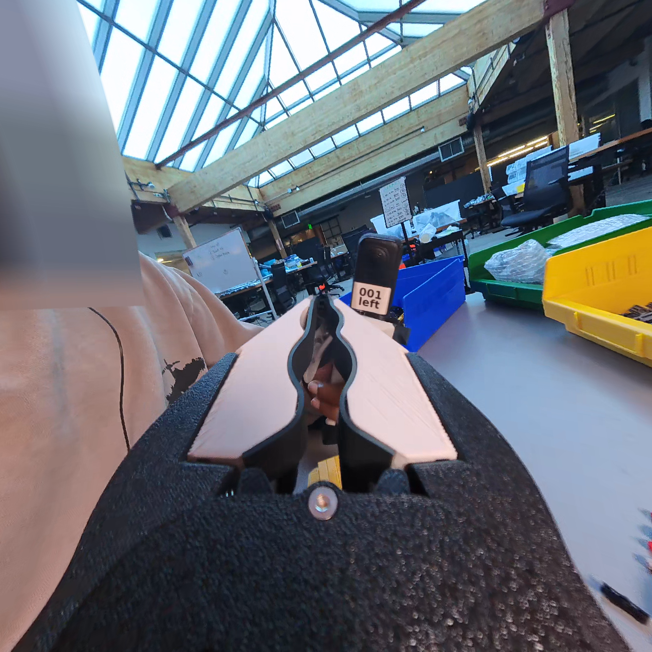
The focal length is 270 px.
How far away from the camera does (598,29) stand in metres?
4.356

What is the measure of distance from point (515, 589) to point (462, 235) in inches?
108.17

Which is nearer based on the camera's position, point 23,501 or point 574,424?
point 23,501

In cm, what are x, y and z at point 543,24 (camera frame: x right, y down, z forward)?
(302.1, -418.0, 379.4)

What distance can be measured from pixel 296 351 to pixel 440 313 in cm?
49.1

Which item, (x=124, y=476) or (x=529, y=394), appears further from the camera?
(x=529, y=394)

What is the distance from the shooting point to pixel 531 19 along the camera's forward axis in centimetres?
368.0

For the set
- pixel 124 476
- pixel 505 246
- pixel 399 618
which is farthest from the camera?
pixel 505 246

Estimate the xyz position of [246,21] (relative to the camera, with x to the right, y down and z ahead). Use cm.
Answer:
(-132.1, -503.5, 451.9)

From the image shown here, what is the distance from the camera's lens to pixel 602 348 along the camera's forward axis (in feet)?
1.026

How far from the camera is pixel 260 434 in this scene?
0.068m

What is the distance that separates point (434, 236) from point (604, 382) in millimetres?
2510

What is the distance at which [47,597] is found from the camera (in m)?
0.153

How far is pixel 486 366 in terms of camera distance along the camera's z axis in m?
0.359

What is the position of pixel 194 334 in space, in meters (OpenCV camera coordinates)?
(-0.173, 0.012, 0.361)

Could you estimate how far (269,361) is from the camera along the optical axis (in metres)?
0.091

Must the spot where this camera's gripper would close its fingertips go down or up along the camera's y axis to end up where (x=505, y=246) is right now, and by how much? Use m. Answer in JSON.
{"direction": "up", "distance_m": 0.152}

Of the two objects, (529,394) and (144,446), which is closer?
(144,446)

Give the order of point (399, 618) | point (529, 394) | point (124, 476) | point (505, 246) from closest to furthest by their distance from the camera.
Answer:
1. point (399, 618)
2. point (124, 476)
3. point (529, 394)
4. point (505, 246)

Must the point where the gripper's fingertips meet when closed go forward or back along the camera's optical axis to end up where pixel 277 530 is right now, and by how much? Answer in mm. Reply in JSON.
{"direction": "back", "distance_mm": 105}

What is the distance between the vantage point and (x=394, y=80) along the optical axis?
423.8 cm

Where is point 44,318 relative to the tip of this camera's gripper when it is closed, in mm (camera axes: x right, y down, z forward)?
(-217, 9, 59)

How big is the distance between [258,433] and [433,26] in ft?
23.747

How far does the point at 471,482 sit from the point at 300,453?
4.3 centimetres

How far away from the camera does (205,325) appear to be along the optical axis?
1.207 feet

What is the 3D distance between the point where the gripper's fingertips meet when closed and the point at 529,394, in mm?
264

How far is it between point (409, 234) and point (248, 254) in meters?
1.722
